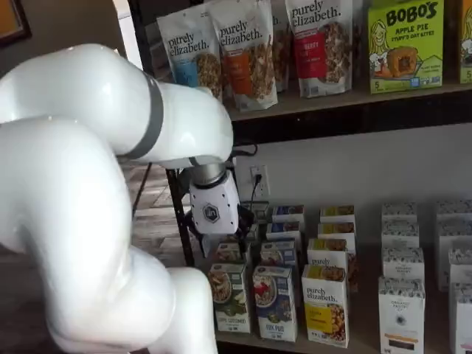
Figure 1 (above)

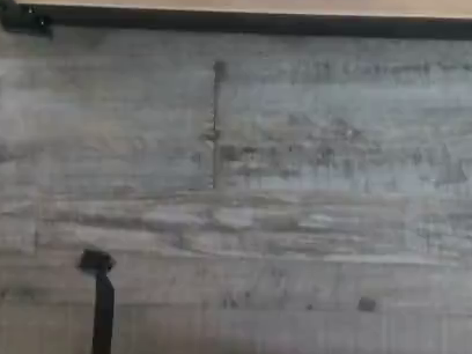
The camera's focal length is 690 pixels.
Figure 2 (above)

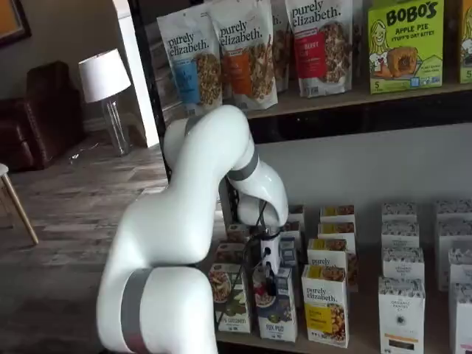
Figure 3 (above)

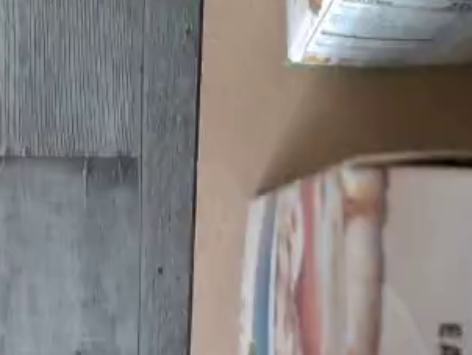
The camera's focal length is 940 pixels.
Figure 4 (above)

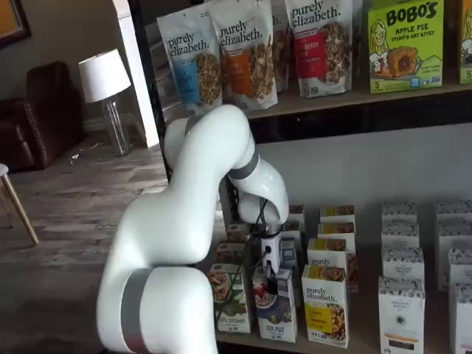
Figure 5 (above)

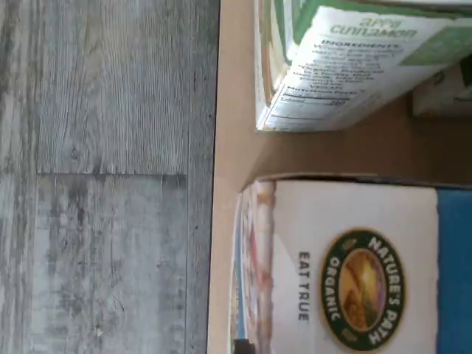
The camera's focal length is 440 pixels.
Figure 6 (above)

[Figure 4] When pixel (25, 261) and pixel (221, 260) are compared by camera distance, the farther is pixel (25, 261).
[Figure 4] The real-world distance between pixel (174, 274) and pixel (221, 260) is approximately 3 in.
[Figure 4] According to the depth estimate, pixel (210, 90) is 13 in from the camera.
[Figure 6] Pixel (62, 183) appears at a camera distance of 16 in.
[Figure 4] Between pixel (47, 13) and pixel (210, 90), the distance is 5 in.
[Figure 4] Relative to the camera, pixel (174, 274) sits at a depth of 15 in.
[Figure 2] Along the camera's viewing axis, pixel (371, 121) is 28 in out.
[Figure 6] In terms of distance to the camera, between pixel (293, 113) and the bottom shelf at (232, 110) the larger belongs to the bottom shelf at (232, 110).
